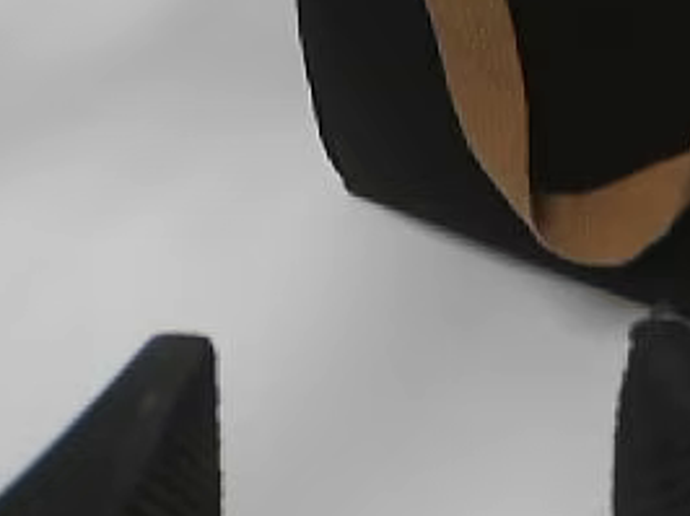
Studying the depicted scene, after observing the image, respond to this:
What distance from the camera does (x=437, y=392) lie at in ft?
1.33

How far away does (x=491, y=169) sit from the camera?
0.38 meters

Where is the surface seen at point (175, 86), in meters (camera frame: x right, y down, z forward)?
(-0.070, -0.071, 0.528)

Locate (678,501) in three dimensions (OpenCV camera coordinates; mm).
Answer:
(26, 19, 99)

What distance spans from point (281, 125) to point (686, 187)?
0.665ft

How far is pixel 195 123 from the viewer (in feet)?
1.68

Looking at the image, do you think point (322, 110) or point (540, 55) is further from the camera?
point (322, 110)

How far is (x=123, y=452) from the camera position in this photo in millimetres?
96

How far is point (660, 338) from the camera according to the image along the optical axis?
11.3 centimetres

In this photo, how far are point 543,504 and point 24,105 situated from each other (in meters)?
0.29

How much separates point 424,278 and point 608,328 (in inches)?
2.63

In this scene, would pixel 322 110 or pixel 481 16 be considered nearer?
pixel 481 16

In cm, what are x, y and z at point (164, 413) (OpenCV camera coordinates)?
(-1.4, 1.2, 10.1)

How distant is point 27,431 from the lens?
0.44 m

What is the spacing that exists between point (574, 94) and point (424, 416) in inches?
4.49

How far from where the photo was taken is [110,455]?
95 mm

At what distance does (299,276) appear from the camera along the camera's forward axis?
45.1 cm

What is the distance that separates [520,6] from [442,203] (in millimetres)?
97

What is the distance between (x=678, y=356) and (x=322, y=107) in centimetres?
33.6

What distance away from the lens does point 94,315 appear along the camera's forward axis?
46.6cm

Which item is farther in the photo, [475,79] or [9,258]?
[9,258]
